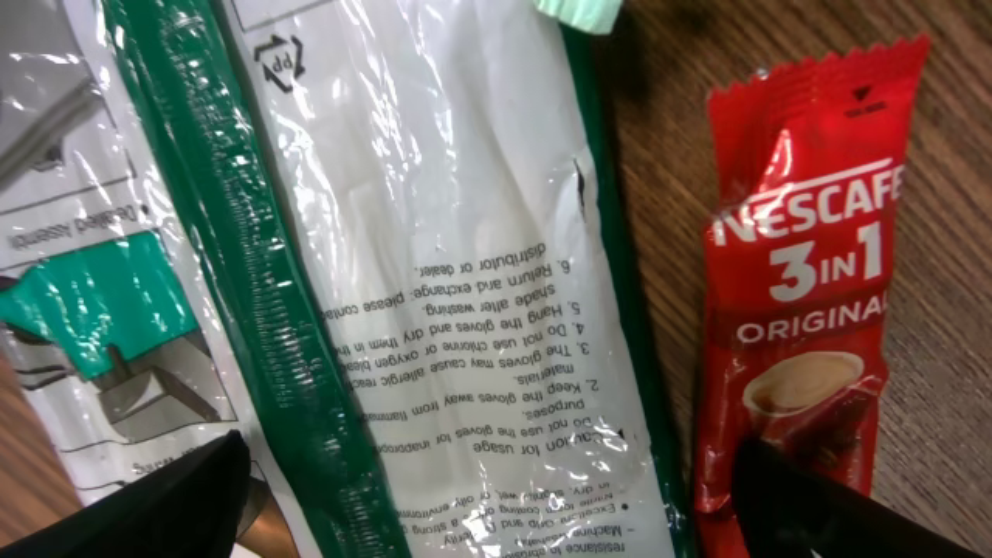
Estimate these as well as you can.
From which side of the photo should a sideways-moving cover start so that the package at [451, 279] stays visible longer than the red Nescafe sachet at [806, 295], left or right?
[a] left
[b] right
Answer: b
If the aim is to nudge the package at [451, 279] so it ends up further from the red Nescafe sachet at [806, 295], should the gripper contact the package at [451, 279] on its left or right side from the camera's perspective?
[a] right
[b] left
Answer: a
